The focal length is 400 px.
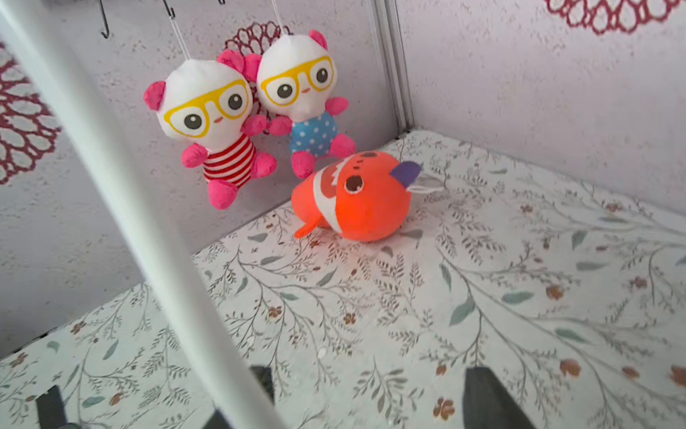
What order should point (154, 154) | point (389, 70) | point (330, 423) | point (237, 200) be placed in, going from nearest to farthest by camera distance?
point (330, 423)
point (154, 154)
point (237, 200)
point (389, 70)

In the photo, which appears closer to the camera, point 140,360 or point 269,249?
point 140,360

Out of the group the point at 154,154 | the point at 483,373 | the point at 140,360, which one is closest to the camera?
the point at 483,373

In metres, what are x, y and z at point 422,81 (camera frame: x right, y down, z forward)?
(0.147, -0.232, 0.702)

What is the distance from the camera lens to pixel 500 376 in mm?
332

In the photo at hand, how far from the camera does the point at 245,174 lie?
59.9 cm

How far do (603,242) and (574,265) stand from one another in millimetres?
47

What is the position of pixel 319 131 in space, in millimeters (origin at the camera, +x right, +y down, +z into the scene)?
(-35, -126, 618)

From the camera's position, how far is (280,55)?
55.3 centimetres

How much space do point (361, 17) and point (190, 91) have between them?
1.095 feet

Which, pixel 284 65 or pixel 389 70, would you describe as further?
pixel 389 70

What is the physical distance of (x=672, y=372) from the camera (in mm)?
296

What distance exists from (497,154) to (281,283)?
362 millimetres

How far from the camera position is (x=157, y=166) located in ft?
1.959

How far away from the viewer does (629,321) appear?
1.097 feet

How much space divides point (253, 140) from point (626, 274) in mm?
498

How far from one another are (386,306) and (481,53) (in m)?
0.381

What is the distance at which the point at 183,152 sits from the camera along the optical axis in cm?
60.5

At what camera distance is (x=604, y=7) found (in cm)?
39.5

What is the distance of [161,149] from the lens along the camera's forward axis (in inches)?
23.27

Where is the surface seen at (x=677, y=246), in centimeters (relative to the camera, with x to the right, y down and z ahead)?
(33.0, 2.9, 37.5)

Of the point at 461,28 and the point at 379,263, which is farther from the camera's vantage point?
the point at 461,28

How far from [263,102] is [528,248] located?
403 mm
